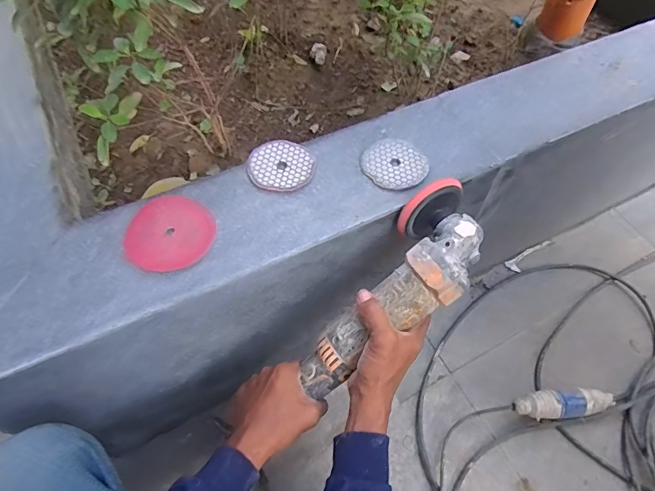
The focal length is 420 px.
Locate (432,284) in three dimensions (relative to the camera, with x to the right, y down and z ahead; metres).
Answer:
(0.118, 0.043, 0.460)

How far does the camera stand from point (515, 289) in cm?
88.6

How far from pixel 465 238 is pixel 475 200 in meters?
0.143

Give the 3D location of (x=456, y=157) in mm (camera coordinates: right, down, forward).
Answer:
(171, -115, 543)

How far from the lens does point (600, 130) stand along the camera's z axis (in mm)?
595

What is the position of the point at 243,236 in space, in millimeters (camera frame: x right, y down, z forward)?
(-95, -10, 484)

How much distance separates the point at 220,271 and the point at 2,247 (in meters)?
0.238

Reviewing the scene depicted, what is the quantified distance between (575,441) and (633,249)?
1.571 feet

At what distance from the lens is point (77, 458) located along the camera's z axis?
0.397 m

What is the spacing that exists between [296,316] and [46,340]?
0.994 ft

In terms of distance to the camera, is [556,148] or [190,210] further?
[556,148]

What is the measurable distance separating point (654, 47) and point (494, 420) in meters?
0.690

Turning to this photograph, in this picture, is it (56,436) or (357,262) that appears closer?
(56,436)

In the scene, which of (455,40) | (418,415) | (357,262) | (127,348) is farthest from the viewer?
(455,40)

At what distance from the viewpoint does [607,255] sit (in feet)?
3.036

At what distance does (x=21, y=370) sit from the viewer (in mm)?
404

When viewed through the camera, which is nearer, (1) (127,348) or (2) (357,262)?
(1) (127,348)

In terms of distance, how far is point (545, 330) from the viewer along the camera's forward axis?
0.833 metres

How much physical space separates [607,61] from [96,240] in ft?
2.555

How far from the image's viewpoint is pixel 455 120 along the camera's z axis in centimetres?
58.6

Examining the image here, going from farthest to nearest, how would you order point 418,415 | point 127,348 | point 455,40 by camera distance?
point 455,40, point 418,415, point 127,348

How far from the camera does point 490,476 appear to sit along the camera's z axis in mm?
697

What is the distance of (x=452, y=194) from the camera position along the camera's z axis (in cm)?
51.5
